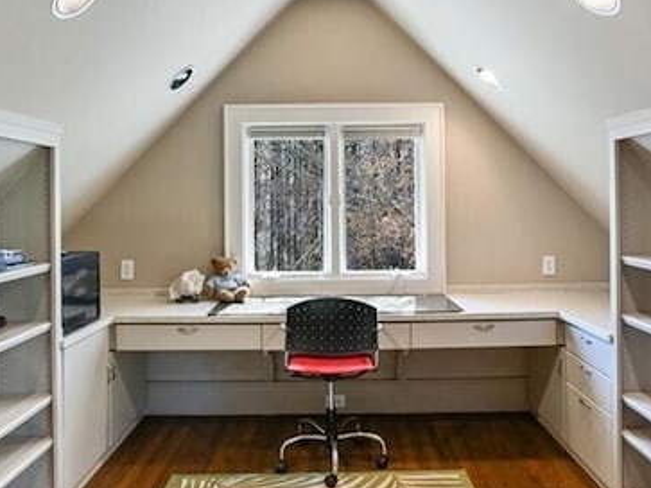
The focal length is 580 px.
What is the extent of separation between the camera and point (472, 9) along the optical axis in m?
2.65

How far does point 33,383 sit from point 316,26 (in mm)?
2609

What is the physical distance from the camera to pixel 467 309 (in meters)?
3.30

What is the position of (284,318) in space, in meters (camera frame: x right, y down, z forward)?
(-0.22, 0.40, 3.22)

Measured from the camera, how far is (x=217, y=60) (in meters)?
3.44

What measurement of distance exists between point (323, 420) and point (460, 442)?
868 mm

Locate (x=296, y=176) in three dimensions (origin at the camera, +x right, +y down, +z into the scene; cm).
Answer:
(-19, -46, 393)

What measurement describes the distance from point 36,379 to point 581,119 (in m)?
2.81

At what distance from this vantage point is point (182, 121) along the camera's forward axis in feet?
12.5

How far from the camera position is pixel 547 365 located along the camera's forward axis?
3.50 meters

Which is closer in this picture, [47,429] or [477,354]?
[47,429]

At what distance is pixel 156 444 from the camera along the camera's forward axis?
3472 millimetres

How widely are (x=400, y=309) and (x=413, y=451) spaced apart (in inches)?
31.0

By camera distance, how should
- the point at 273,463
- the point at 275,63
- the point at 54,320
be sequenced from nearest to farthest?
the point at 54,320
the point at 273,463
the point at 275,63

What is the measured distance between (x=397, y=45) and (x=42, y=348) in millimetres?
2708

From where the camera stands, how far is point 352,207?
12.9 feet

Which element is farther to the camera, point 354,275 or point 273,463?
point 354,275

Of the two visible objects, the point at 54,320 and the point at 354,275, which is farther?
the point at 354,275

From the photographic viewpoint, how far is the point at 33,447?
8.41ft

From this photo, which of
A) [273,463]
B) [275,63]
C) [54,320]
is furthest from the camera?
[275,63]

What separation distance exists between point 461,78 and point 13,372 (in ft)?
9.57

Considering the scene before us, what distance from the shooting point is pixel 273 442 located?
3.48 metres

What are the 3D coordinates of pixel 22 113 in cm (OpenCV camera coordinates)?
(-118, -51, 227)
